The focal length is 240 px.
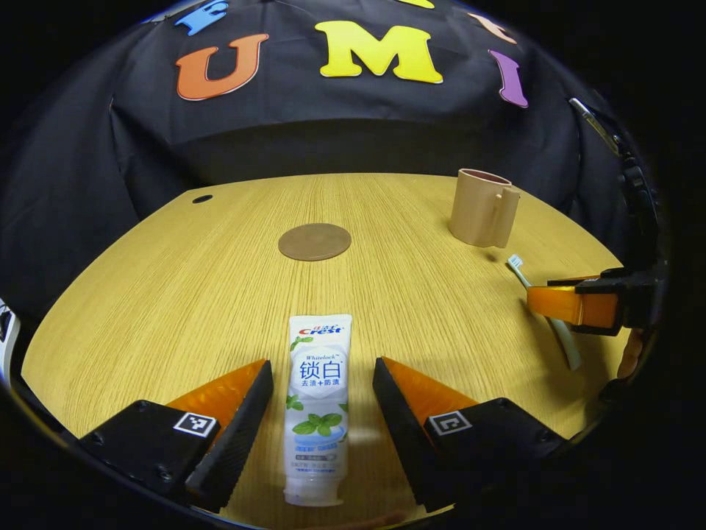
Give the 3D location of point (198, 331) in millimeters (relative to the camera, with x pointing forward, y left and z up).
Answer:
(149, 119, -60)

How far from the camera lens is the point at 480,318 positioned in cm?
17.1

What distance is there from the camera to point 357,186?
0.459 m

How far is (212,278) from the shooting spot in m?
0.205

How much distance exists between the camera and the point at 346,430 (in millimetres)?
97

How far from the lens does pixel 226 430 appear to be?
6.0cm

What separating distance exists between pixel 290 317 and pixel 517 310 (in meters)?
0.202

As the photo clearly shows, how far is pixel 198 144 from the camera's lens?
0.448m

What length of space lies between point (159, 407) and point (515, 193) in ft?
1.009

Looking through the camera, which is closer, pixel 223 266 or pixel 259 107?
pixel 223 266

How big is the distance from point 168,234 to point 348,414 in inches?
14.91

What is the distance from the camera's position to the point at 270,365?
12.5 centimetres

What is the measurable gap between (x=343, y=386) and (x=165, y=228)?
1.335 ft

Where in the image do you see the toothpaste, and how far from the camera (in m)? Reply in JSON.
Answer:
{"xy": [317, 401], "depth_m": 0.109}

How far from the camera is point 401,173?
59.7 centimetres

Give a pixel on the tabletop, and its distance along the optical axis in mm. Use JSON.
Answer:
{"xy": [167, 295], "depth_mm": 178}

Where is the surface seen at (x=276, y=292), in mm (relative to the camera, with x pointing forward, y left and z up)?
(193, 65, -27)

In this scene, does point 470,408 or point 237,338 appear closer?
point 470,408

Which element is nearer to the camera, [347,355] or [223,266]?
[347,355]
